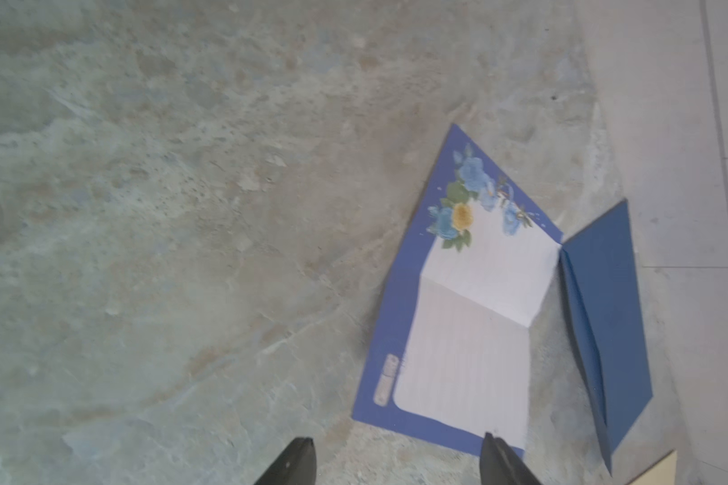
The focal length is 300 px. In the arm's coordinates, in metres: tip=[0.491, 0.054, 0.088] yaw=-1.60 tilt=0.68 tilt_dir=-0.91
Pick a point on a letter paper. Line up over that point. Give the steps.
Letter paper: at (466, 331)
Going straight down, the gripper lands at: (328, 377)
Offset right in the image ~ 0.092 m
Offset up in the image ~ 0.013 m
Image right, in the arm's axes = (cos(yaw), sin(yaw)) = (cos(-1.60), sin(-1.60)) = (-0.029, -1.000)
Image up, in the arm's axes = (-sin(yaw), cos(yaw)) = (1.000, -0.029)
Move = offset right * image right + offset up * image up = 0.092 * (-0.029, -1.000) + 0.013 * (1.000, -0.029) = (0.010, -0.092) m
Target = tip + move = (0.491, 0.054) + (0.010, -0.092) = (0.501, -0.038) m
Length of the move = sqrt(0.010**2 + (-0.092)**2) = 0.093 m
Already lined up (within 0.02 m)? 0.093 >= 0.02, so no
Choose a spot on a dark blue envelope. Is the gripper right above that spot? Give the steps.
Dark blue envelope: at (607, 321)
Going straight down, the gripper lands at: (328, 377)
Offset right in the image ~ 0.257 m
Offset up in the image ~ 0.004 m
Image right, in the arm's axes = (cos(yaw), sin(yaw)) = (cos(-1.60), sin(-1.60)) = (-0.029, -1.000)
Image up, in the arm's axes = (-sin(yaw), cos(yaw)) = (1.000, -0.029)
Move = offset right * image right + offset up * image up = 0.257 * (-0.029, -1.000) + 0.004 * (1.000, -0.029) = (-0.003, -0.257) m
Target = tip + move = (0.491, 0.054) + (-0.003, -0.257) = (0.488, -0.203) m
Length of the move = sqrt((-0.003)**2 + (-0.257)**2) = 0.257 m
Lined up (within 0.02 m)? 0.257 >= 0.02, so no
